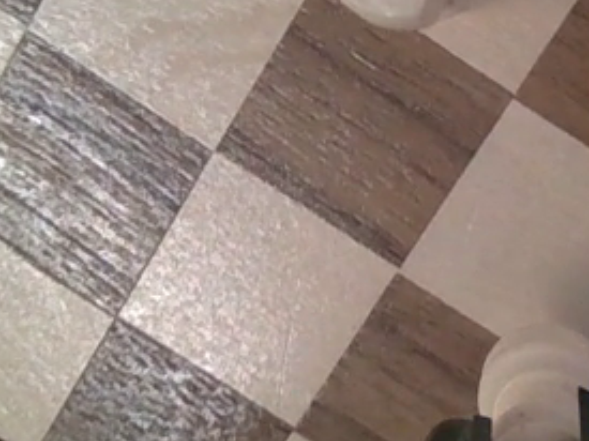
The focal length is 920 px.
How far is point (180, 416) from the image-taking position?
148mm

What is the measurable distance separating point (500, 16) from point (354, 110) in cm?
2.4

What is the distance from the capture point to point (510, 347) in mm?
112

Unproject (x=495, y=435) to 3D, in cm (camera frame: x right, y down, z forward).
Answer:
(1.9, 2.1, 8.8)

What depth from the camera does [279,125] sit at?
0.431 feet

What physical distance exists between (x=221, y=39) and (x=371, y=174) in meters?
0.027

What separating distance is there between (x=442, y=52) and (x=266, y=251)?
1.50 inches

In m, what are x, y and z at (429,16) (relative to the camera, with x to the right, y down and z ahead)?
(0.013, -0.020, 0.090)

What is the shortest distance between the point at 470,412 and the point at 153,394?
47 mm

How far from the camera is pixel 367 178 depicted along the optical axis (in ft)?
0.425

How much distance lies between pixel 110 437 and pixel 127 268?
2.7cm

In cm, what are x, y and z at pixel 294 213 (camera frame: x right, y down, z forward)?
(0.1, -0.1, 13.4)

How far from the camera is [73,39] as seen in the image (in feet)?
0.449

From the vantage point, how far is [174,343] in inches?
5.70

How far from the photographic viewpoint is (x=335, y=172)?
0.131m

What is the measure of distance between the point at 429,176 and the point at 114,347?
0.177 feet

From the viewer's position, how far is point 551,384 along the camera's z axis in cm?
9.8

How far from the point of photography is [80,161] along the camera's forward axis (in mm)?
141
